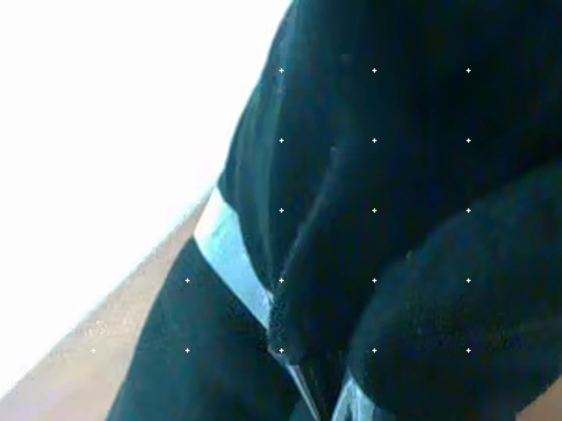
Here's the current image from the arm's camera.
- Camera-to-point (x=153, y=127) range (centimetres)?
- 29.1 cm
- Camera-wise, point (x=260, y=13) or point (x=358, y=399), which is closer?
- point (x=358, y=399)
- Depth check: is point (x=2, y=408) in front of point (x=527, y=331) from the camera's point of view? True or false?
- false
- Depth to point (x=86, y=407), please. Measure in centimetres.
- 29.9 cm
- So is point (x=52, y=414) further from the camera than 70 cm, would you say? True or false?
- false
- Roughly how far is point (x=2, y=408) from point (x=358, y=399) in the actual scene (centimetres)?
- 28.9 cm
